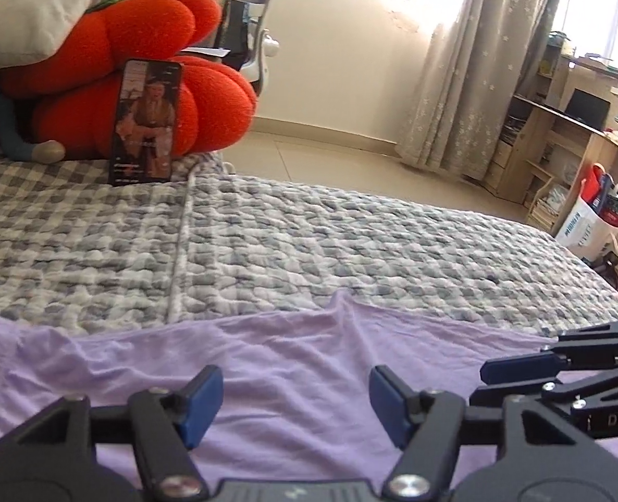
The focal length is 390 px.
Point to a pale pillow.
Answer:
(2,12)

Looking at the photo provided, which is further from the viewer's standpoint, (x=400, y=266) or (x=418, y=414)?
(x=400, y=266)

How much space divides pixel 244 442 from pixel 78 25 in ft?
1.721

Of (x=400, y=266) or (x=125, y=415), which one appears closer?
(x=125, y=415)

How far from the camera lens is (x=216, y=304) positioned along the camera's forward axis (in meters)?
0.264

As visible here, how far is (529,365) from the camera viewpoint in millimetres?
205

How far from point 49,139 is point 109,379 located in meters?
0.412

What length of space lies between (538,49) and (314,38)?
161.2 cm

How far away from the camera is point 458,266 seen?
408mm

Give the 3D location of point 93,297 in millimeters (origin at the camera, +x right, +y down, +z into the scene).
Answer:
(-156, 32, 251)

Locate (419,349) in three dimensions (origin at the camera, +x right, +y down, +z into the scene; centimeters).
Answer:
(7.9, 6.9, 26.5)

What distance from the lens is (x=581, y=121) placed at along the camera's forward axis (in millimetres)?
1749

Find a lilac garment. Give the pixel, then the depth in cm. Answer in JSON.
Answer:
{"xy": [279, 371], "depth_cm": 21.3}

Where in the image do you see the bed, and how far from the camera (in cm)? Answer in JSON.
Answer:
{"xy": [351, 247], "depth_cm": 39.2}

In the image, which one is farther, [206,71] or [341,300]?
[206,71]

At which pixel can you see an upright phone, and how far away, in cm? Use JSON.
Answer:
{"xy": [146, 121], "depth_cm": 41.8}

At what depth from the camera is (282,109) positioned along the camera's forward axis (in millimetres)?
2275

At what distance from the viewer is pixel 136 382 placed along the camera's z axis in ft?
0.597

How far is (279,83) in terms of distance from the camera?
218.7cm

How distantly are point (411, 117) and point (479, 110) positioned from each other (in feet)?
1.512

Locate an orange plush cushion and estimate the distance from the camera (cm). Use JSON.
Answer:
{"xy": [221, 109], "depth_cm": 50.1}

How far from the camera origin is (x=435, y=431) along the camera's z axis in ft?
0.251
